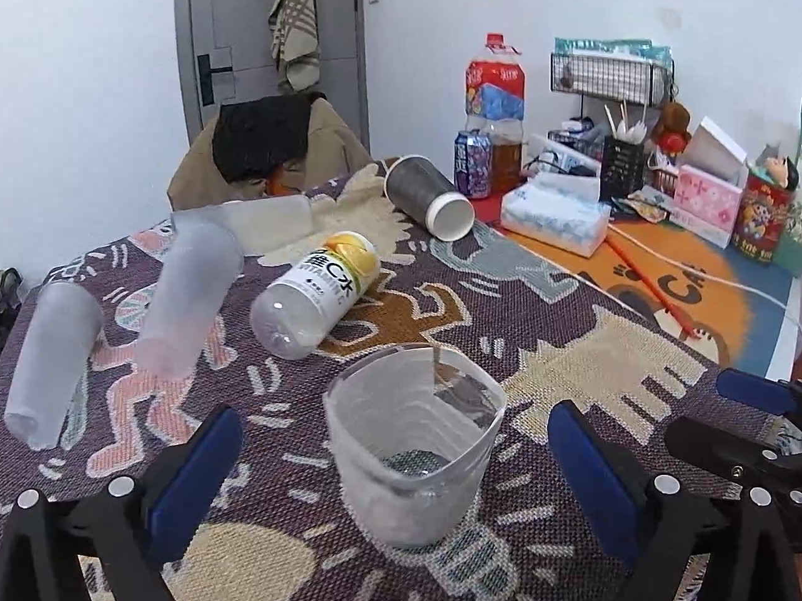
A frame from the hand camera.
Q1. Suppose a lens blur is added that grows stronger with distance from the camera. Which of the dark paper cup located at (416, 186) or the bottle located at (300, 307) would be more blurred? Return JSON.
A1. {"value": "the dark paper cup"}

Q2. Rejecting the object shown lower in the frame, which of the dark paper cup or the bottle located at (300, 307) would be chosen? Return JSON.
A2. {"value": "the dark paper cup"}

Q3. A laser rangefinder at the camera fires one pulse that strikes both the bottle located at (300, 307) and the dark paper cup. Does the reflection off the bottle located at (300, 307) come back later? Return JSON.
A3. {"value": "no"}

